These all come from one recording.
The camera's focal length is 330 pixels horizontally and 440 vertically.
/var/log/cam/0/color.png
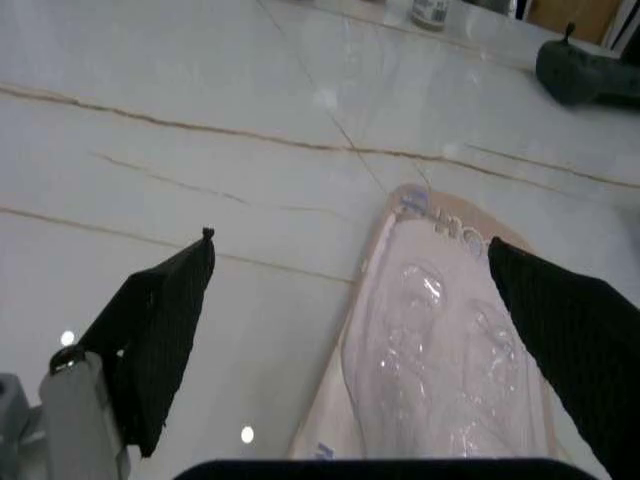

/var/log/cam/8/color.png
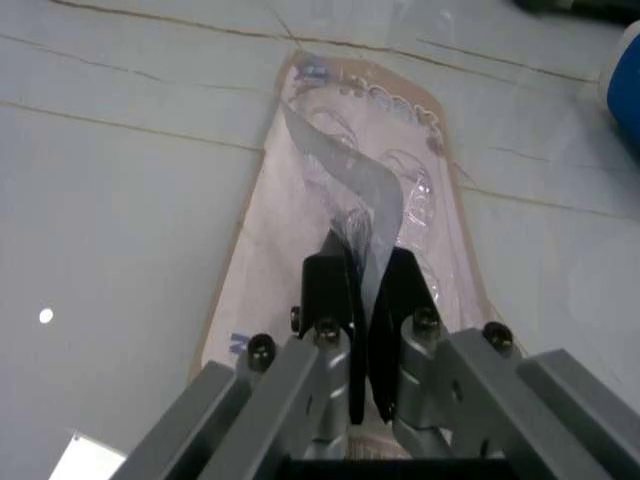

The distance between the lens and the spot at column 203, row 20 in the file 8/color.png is 239 millimetres.
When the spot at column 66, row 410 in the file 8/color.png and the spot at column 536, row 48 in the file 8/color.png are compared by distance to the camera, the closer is the spot at column 66, row 410 in the file 8/color.png.
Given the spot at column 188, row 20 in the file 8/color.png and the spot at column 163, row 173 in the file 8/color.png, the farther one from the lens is the spot at column 188, row 20 in the file 8/color.png.
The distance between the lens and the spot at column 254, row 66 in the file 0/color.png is 320 millimetres.
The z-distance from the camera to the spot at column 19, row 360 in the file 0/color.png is 137 millimetres.
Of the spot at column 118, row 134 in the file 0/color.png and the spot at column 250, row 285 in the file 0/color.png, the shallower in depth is the spot at column 250, row 285 in the file 0/color.png.
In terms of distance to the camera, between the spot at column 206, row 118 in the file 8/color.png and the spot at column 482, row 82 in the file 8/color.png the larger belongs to the spot at column 482, row 82 in the file 8/color.png.
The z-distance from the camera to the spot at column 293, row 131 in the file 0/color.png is 267 millimetres.
